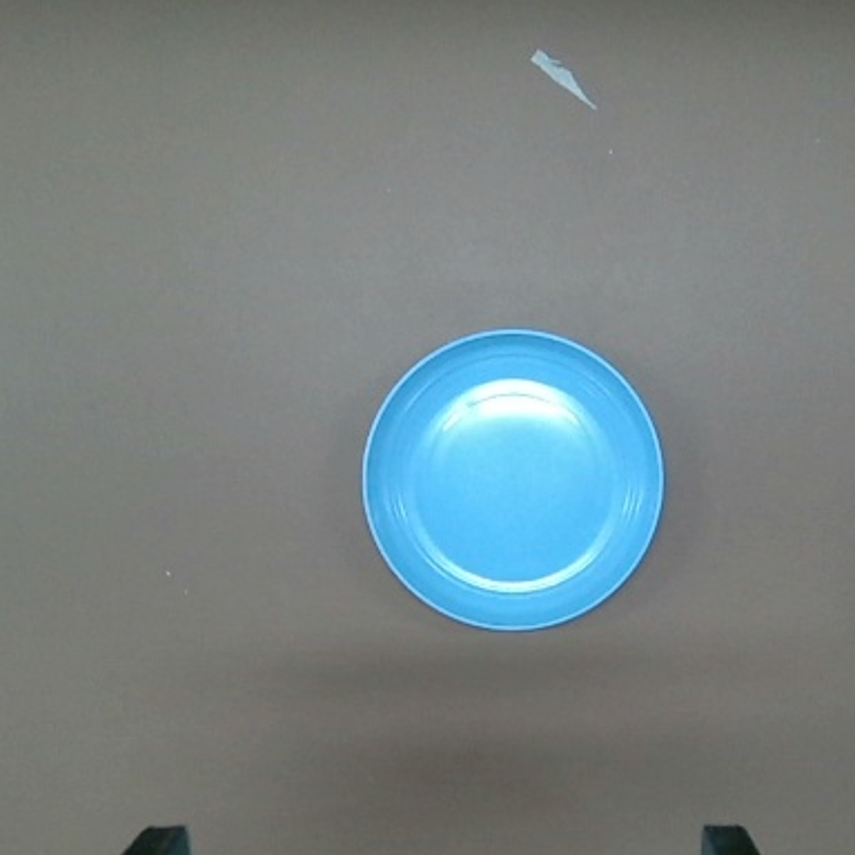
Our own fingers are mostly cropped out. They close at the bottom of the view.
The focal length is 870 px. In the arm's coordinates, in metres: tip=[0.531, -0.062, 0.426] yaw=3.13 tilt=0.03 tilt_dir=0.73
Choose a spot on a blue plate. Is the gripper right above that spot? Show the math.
Blue plate: pixel (513, 470)
Going straight down, the gripper lands at: (505, 541)
Gap right in the picture ≈ 0.006 m
Gap up in the picture ≈ 0.047 m
Picture right, in the arm's axes = (cos(yaw), sin(yaw)) = (cos(3.13), sin(3.13)) = (-1.000, 0.012)
Picture up, in the arm's axes = (-sin(yaw), cos(yaw)) = (-0.012, -1.000)
Move = gap right × picture right + gap up × picture up = 0.006 × (-1.000, 0.012) + 0.047 × (-0.012, -1.000) = (-0.007, -0.047) m
Goal = tip + move = (0.531, -0.062) + (-0.007, -0.047) = (0.524, -0.109) m
Distance to move = √((-0.007)² + (-0.047)²) = 0.048 m
Lined up (within 0.02 m)? 0.048 ≥ 0.02, so no
